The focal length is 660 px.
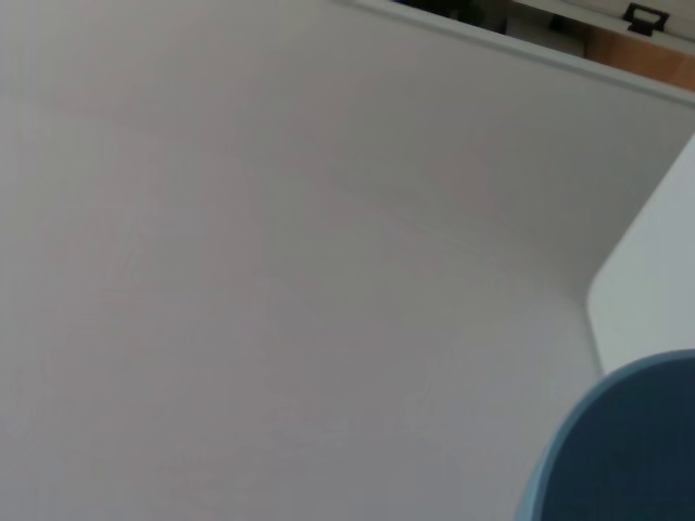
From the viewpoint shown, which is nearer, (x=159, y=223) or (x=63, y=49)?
(x=159, y=223)

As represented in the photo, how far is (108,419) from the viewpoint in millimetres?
478

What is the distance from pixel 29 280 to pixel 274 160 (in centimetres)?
30.2

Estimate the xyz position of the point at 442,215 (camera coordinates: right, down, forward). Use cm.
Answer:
(11.7, -5.5, 75.7)

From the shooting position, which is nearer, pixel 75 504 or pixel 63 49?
pixel 75 504

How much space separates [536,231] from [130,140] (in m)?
0.47

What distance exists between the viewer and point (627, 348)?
60.6 cm

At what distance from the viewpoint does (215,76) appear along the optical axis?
85.0cm

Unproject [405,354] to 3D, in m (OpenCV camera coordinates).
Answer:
(0.058, 0.082, 0.591)

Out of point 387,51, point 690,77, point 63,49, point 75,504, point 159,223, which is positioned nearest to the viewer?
point 75,504

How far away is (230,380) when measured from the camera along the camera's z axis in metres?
0.53

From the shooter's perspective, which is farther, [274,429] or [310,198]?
[310,198]

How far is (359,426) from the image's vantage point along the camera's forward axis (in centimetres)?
52.4

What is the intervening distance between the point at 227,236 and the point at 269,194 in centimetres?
8.5

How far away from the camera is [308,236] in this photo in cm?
67.4

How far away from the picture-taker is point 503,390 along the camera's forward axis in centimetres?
58.8

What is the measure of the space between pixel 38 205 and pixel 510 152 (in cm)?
59.2

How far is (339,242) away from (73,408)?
0.30 m

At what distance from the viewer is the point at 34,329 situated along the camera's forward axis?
0.52 m

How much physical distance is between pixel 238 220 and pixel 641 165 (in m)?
0.61

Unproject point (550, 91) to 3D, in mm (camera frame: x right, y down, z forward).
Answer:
(338, -277, 1075)

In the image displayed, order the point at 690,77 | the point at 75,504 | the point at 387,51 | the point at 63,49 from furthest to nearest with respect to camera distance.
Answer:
1. the point at 690,77
2. the point at 387,51
3. the point at 63,49
4. the point at 75,504

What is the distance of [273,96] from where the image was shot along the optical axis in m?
0.85
